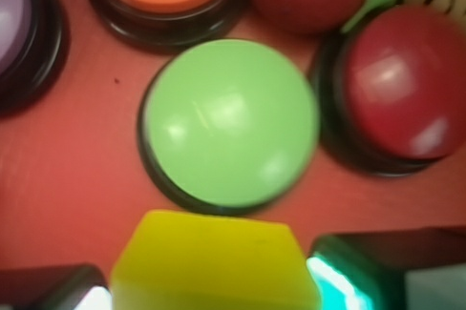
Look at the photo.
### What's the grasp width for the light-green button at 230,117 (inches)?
2.9 inches

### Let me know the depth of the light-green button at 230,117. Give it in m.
0.131 metres

